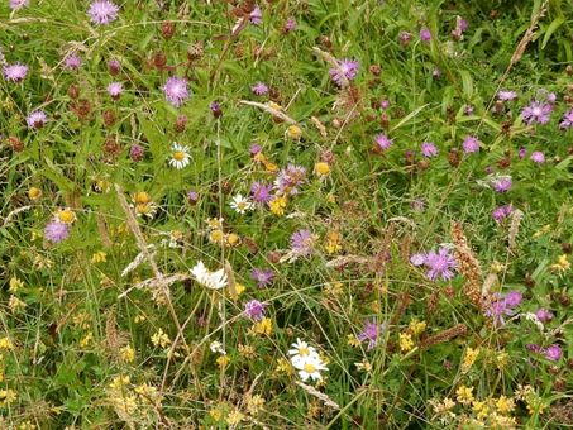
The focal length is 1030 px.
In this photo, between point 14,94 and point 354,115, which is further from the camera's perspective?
point 14,94

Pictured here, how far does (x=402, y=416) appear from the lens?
2172 mm

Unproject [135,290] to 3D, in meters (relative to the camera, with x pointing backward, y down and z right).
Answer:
(-2.26, 0.17, -0.33)

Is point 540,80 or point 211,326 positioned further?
point 540,80

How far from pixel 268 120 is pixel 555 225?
2.47 feet

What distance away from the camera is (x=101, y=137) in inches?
91.8

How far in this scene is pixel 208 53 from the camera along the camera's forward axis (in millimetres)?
2666

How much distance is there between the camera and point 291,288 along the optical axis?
91.7 inches

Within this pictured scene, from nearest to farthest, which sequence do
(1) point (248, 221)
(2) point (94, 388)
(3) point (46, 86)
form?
1. (2) point (94, 388)
2. (1) point (248, 221)
3. (3) point (46, 86)

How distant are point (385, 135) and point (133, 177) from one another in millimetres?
702

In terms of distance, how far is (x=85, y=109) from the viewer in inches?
88.0

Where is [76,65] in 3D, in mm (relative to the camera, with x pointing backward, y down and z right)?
(-2549, -376, -526)

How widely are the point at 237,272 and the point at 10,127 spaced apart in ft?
2.44

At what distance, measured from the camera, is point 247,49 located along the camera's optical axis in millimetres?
2706

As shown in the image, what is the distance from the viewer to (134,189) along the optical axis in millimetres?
2217

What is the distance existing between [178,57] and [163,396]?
121 cm

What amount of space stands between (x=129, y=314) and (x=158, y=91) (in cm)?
77

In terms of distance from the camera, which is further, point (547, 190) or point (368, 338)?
point (547, 190)

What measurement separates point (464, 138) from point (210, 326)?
944 millimetres

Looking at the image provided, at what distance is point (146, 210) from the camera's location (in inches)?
86.4

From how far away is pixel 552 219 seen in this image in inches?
100.0

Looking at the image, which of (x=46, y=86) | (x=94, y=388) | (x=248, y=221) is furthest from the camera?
(x=46, y=86)

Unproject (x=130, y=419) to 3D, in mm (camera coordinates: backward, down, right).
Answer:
(-1680, 337, -256)
